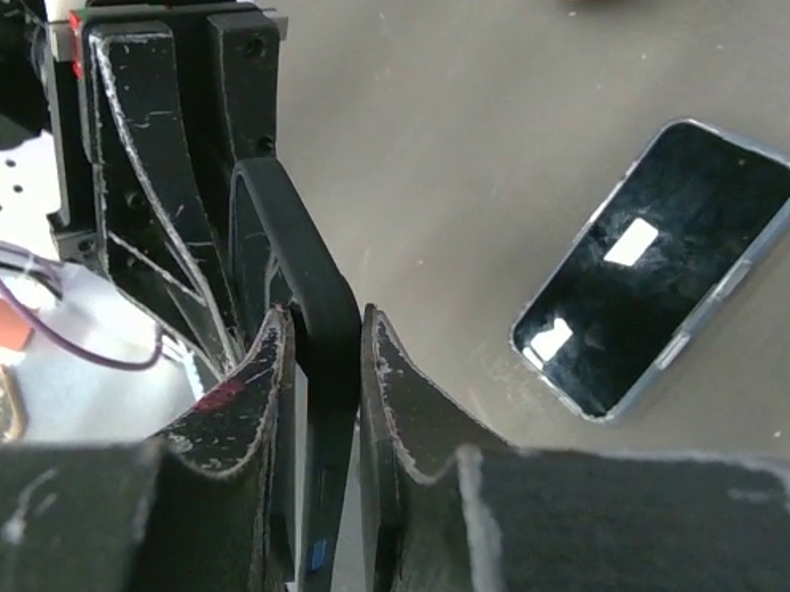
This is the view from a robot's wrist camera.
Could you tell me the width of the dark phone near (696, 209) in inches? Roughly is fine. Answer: Something like 3 inches.
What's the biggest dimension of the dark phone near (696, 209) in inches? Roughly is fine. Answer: About 6 inches.
